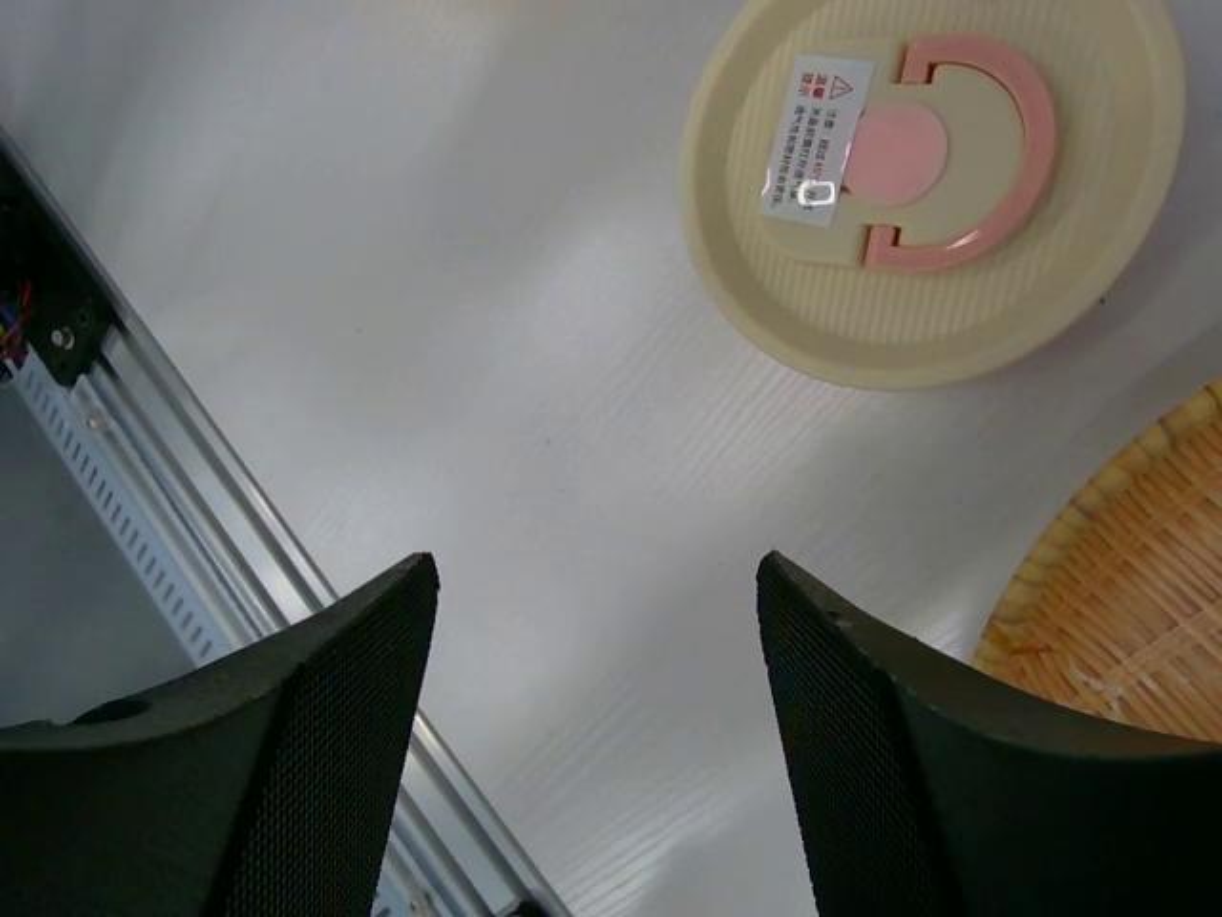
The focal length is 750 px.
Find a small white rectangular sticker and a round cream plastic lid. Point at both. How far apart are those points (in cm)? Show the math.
Small white rectangular sticker: pixel (829, 86), depth: about 18.5 cm
Round cream plastic lid: pixel (846, 300), depth: about 19.4 cm
Difference across the image: about 5.2 cm
Depth difference = 19.4 - 18.5 = 0.9 cm
Total distance = sqrt(difference across the image^2 + depth difference^2) = sqrt(5.2^2 + 0.9^2) = 5.3 cm
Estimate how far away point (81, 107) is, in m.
0.436
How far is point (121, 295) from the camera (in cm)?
44.5
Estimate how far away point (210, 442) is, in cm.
42.4
